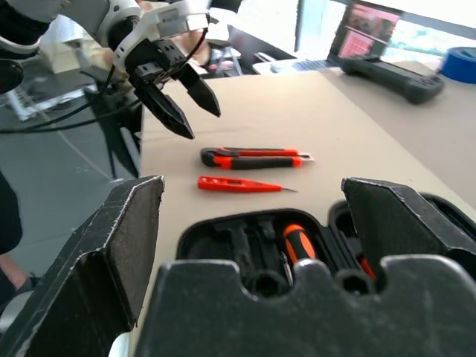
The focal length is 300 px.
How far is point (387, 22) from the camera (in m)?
0.848
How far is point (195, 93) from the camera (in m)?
0.398
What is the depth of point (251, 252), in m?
0.280
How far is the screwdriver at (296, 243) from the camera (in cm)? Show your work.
Actual span ≈ 2.2 cm
Edge pixels: (286, 248), (308, 239)
Span in pixels = √((308 − 286)² + (248 − 239)²) = 24 px
Depth = focal length × actual span ÷ span in pixels = 300 × 2.2 ÷ 24 = 27.5 cm
